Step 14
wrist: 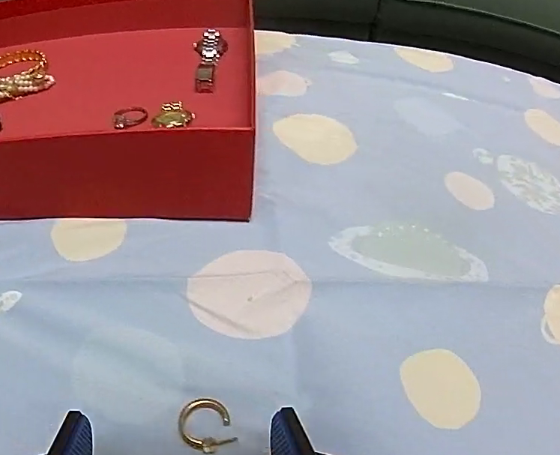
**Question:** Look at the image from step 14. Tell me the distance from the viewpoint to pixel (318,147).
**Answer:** 0.252 m

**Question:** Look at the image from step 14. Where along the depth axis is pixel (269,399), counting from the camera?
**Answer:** 0.150 m

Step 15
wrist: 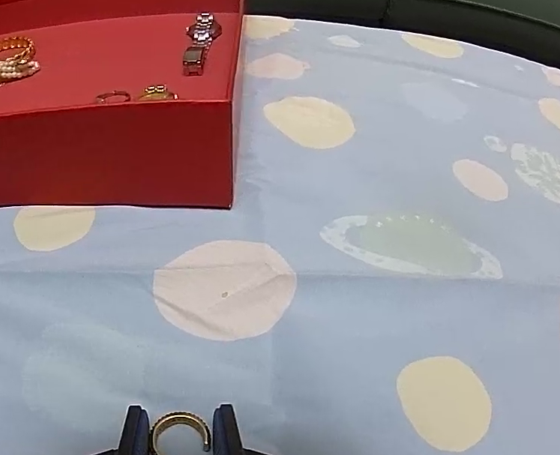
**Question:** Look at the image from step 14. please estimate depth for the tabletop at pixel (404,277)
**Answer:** 0.193 m

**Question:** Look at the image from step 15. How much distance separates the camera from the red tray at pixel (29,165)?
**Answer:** 0.164 m

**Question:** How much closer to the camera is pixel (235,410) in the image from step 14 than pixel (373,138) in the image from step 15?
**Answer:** 0.082 m

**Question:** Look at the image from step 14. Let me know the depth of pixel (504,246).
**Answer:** 0.212 m

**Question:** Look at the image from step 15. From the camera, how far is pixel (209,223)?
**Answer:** 0.178 m

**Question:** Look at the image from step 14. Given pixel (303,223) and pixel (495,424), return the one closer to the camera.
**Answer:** pixel (495,424)

